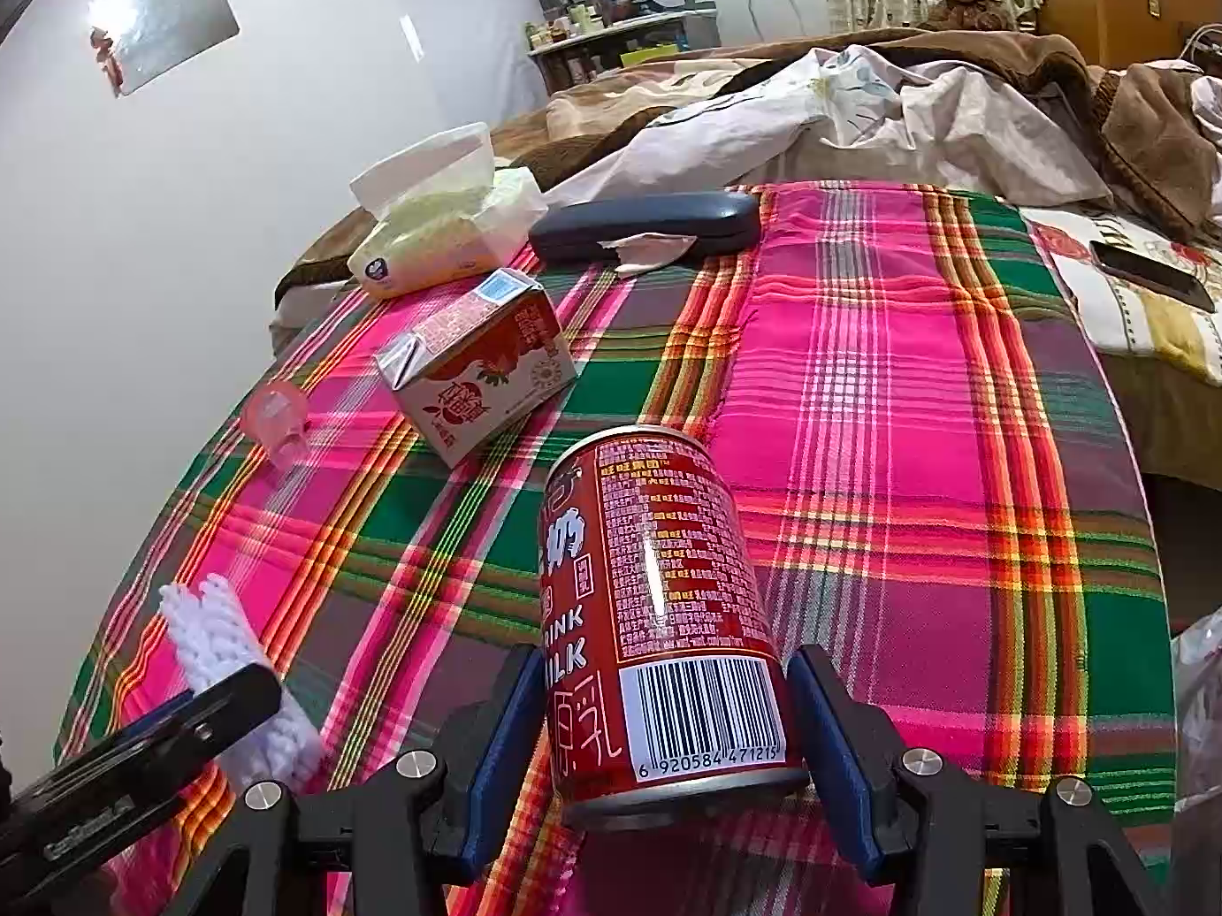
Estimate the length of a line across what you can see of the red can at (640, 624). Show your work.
True size ~ 4.5 cm
Edge pixels: (543, 648), (759, 597)
Apparent size = sqrt((759 - 543)**2 + (648 - 597)**2) = 222 px
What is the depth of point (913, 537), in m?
0.149
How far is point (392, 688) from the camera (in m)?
0.162
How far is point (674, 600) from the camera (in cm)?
10.0
